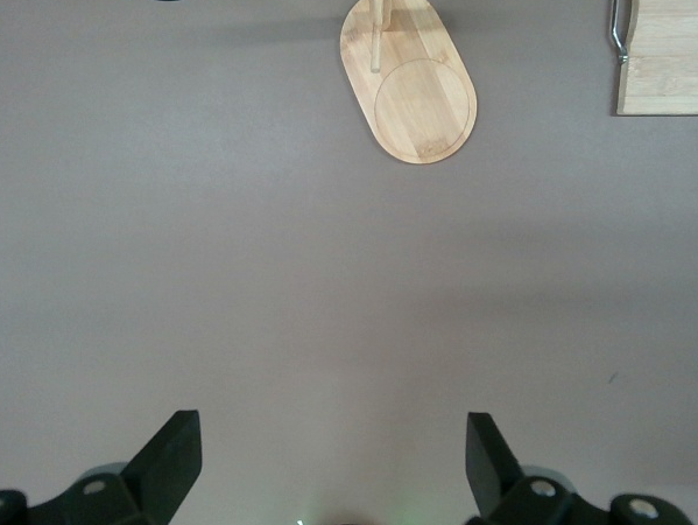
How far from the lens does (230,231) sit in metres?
0.627

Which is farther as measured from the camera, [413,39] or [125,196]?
[125,196]

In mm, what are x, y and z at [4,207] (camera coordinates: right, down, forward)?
(-481, -77, 640)

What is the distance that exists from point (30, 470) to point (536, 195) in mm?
867

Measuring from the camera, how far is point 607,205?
0.589 meters

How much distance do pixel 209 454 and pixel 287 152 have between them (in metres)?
0.468

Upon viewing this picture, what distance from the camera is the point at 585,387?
0.635m

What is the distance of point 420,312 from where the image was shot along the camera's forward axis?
630 mm

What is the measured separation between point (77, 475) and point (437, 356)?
0.593 meters

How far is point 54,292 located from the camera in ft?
2.161

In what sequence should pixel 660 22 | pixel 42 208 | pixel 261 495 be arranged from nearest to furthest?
pixel 660 22, pixel 42 208, pixel 261 495

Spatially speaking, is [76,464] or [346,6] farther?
[76,464]

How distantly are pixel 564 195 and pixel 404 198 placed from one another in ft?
0.694

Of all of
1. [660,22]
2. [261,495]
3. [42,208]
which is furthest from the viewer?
[261,495]

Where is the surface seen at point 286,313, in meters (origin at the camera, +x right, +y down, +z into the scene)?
(-0.089, 0.072, 0.643)

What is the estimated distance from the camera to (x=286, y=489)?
2.282 ft

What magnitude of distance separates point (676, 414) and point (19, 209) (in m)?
0.981

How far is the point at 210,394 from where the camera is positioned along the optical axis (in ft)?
2.209

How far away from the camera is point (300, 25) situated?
574mm

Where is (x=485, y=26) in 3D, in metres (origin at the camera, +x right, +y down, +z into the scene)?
(0.171, -0.295, 0.560)

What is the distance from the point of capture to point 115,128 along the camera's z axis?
611mm

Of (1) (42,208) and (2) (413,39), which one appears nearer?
(2) (413,39)

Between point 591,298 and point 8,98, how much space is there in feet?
2.731
